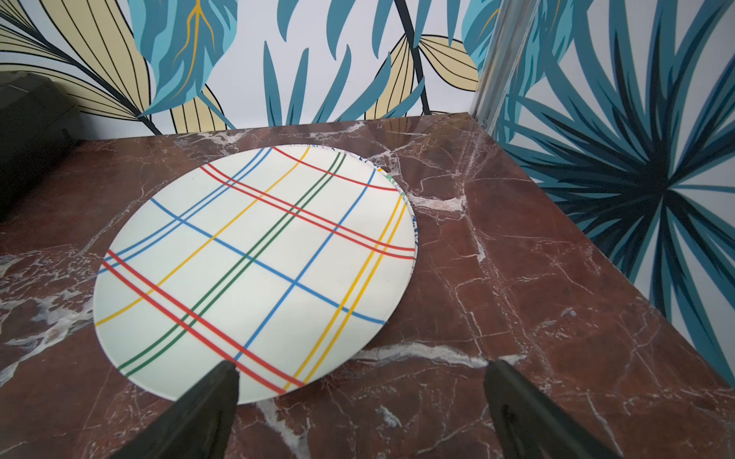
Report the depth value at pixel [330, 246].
9.1 inches.
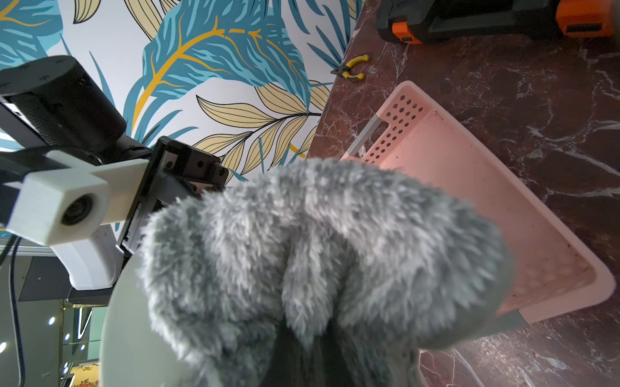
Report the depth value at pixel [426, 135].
14.7 inches.
